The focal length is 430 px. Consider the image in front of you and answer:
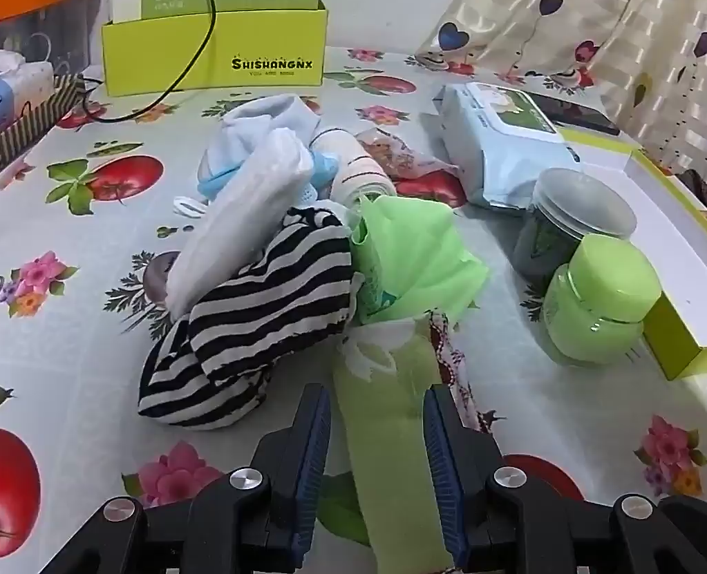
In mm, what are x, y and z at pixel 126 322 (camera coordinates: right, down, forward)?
(-123, 19, 205)

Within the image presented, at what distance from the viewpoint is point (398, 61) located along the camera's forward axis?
59.5 centimetres

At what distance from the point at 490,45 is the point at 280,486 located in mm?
696

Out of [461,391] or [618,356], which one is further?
[618,356]

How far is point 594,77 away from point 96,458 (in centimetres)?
83.2

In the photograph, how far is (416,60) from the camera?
60.5 cm

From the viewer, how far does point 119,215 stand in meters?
0.267

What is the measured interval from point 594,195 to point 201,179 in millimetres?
263

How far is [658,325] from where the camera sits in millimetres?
220

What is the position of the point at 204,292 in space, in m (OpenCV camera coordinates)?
(-0.067, 0.002, 0.183)

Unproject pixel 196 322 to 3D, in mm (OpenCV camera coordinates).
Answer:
(-60, 14, 154)

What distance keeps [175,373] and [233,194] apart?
0.255 feet

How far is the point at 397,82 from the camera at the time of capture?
51.8cm

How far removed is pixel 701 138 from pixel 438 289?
87.5 centimetres

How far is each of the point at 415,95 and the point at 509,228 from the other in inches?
10.69

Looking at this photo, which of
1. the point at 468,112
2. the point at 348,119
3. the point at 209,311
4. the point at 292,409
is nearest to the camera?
the point at 209,311

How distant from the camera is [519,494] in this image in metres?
0.071

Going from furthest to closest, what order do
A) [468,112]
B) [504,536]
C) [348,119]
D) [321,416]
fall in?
1. [348,119]
2. [468,112]
3. [321,416]
4. [504,536]

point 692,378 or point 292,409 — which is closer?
point 292,409

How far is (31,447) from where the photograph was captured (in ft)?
0.482

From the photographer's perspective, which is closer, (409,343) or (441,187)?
(409,343)

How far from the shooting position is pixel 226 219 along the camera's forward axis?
0.168m

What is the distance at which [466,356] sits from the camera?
0.698 ft
